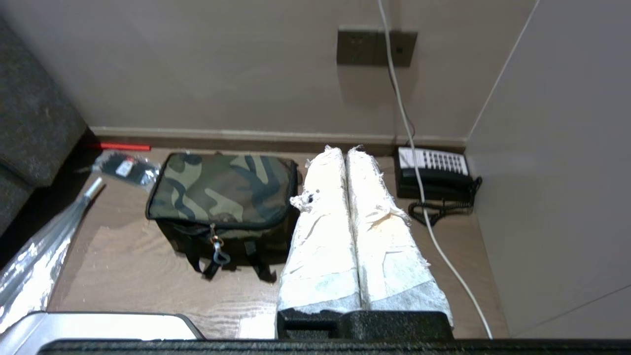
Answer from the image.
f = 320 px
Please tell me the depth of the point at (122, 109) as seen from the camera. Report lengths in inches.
roughly 36.5 inches

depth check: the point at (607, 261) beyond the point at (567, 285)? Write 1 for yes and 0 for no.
0

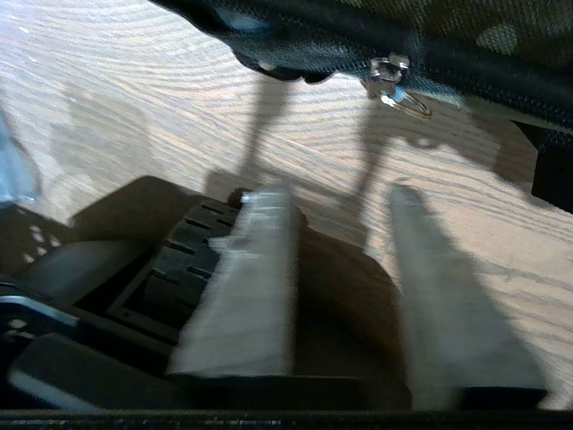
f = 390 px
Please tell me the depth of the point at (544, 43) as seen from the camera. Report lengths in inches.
roughly 3.6 inches

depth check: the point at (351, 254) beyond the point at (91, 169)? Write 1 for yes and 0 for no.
0

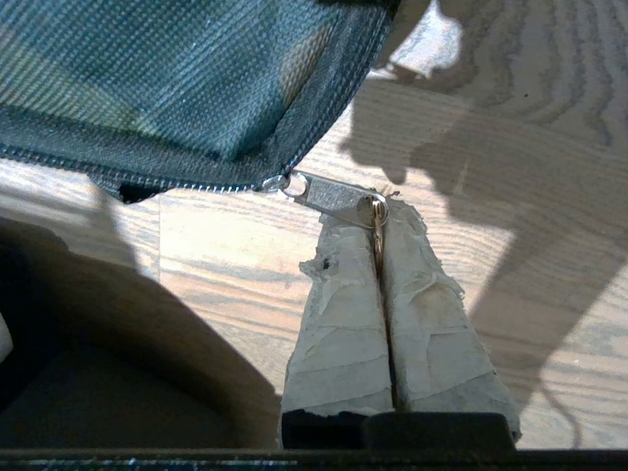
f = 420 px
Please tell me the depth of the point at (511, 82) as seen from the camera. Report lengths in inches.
roughly 9.5 inches

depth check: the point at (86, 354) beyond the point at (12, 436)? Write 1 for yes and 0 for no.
1

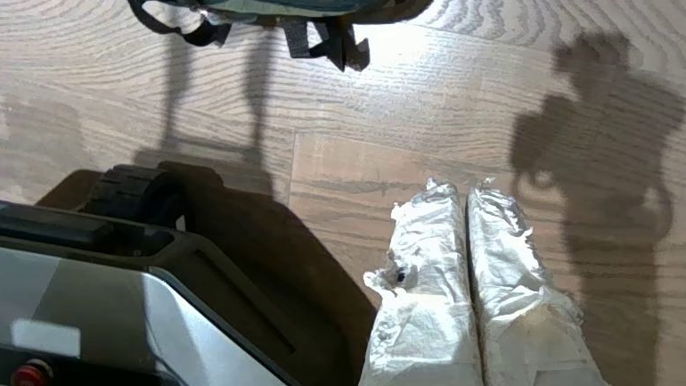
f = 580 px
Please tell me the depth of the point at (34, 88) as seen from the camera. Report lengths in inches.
roughly 28.6 inches

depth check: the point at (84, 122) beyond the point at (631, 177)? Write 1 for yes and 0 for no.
1

